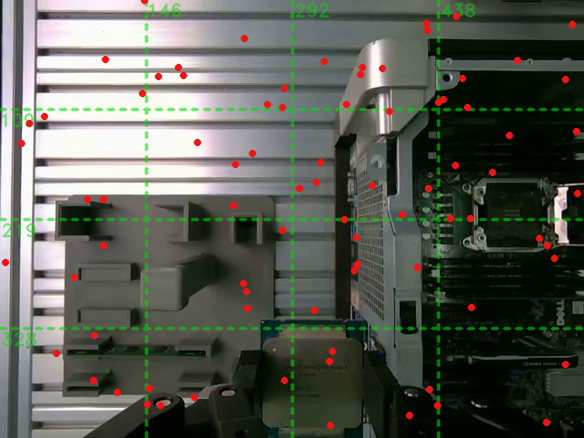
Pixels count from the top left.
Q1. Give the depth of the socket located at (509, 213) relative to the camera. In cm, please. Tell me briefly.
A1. Maybe 36.3 centimetres.

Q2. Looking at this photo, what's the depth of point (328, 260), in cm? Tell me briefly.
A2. Somewhere near 38.4 centimetres.

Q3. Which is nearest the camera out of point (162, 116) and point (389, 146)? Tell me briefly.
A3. That's point (389, 146).

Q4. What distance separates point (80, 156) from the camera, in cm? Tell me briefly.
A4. Around 38.6 centimetres.

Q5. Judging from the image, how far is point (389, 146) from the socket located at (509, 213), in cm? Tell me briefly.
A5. They're about 20.9 centimetres apart.

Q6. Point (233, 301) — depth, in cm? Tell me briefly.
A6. I'd estimate 37.7 centimetres.

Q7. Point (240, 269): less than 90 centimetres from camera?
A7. Yep.

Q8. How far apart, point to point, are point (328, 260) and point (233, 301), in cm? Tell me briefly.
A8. Approximately 10.9 centimetres.

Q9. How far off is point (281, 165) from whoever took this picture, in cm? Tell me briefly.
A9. That's 38.7 centimetres.

